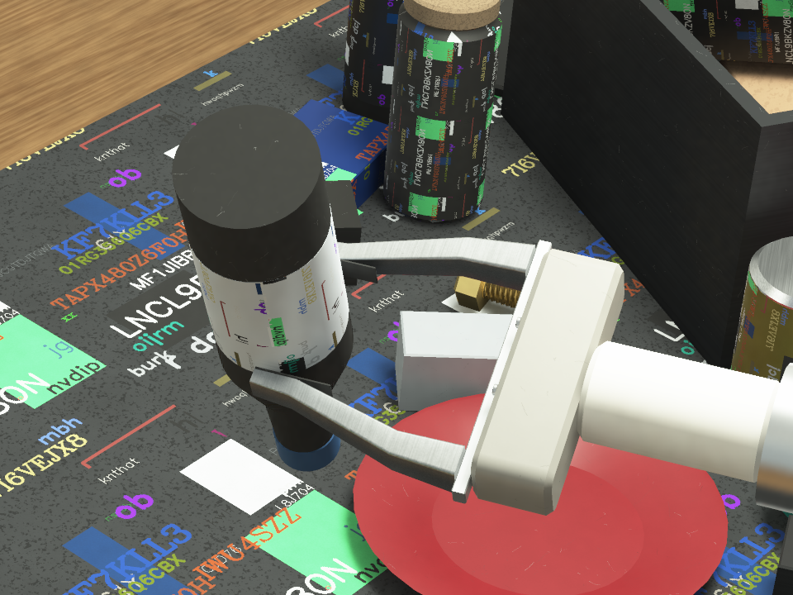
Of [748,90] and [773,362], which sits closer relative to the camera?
[773,362]

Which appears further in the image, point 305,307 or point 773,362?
point 773,362

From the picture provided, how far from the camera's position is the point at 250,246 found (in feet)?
3.705

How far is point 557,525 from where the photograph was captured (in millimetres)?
1522

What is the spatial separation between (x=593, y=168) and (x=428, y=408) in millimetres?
253

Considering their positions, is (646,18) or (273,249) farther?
(646,18)

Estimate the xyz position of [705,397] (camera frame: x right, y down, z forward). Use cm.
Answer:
(12.7, 4.1, 116.9)

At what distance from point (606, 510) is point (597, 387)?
367 mm

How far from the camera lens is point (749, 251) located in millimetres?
1604

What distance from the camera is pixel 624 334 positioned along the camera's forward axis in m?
1.677

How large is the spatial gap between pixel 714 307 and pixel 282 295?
1.737 feet

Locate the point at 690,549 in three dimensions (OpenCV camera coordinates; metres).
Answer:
(0.155, 0.133, 1.499)

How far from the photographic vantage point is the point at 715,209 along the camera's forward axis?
1618 mm

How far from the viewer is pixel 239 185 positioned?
112.9 cm

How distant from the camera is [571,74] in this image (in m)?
1.762

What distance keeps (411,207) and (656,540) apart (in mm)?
325

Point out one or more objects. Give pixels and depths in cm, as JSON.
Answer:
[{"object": "plate", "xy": [565, 551], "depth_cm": 150.4}]

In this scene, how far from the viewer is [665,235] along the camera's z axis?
1.682m
